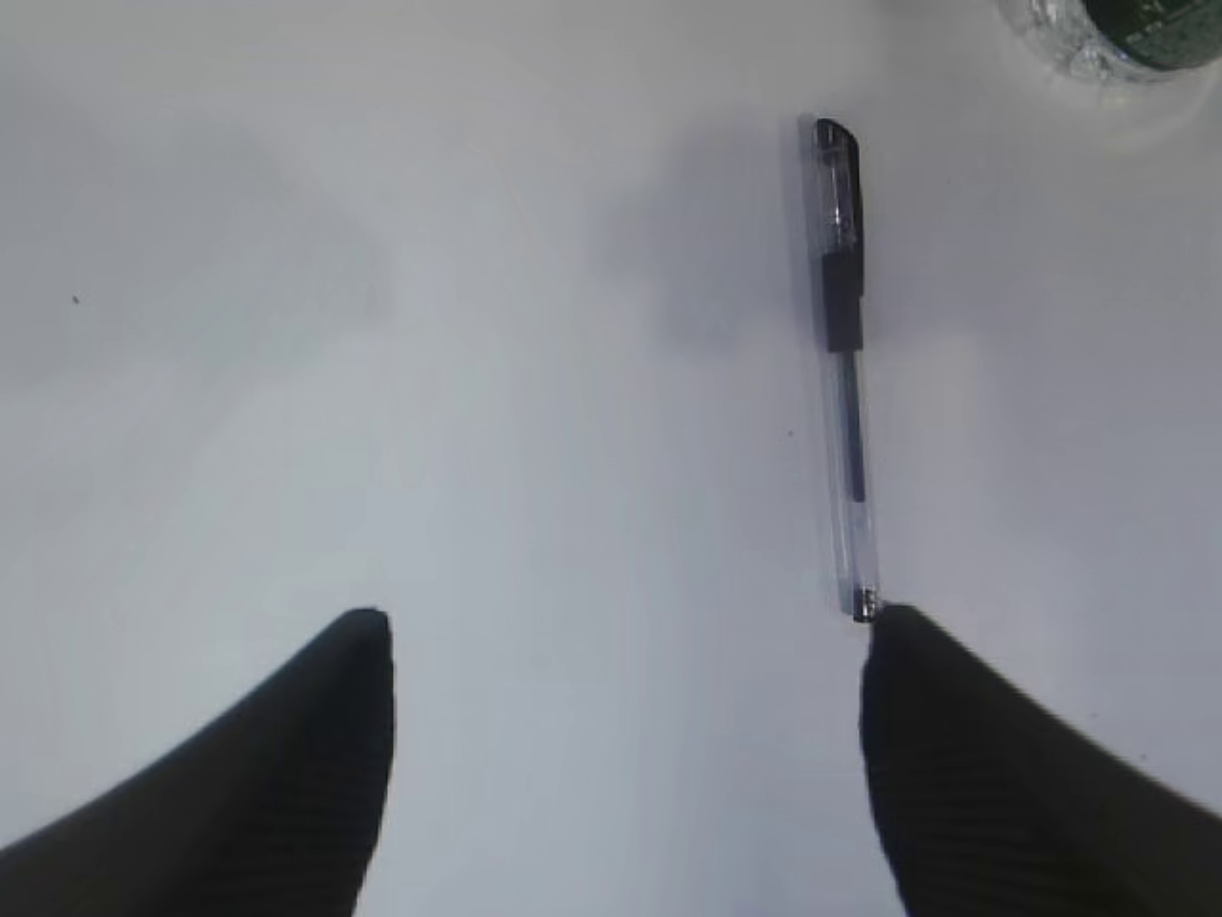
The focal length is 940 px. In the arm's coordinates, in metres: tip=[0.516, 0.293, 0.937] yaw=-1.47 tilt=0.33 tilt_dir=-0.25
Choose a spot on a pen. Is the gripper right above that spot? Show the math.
Pen: at (841, 365)
Where the gripper would land: (559, 502)
Error right in the picture: about 0.086 m
Error up in the picture: about 0.042 m
Picture right, in the arm's axes = (cos(yaw), sin(yaw)) = (cos(-1.47), sin(-1.47)) = (0.101, -0.995)
Picture up, in the arm's axes = (-sin(yaw), cos(yaw)) = (0.995, 0.101)
Move = error right * picture right + error up * picture up = 0.086 * (0.101, -0.995) + 0.042 * (0.995, 0.101) = (0.050, -0.081) m
Goal = tip + move = (0.516, 0.293) + (0.050, -0.081) = (0.566, 0.212) m
Distance to move = sqrt(0.050^2 + (-0.081)^2) = 0.095 m
Lined up (within 0.02 m)? 0.095 >= 0.02, so no
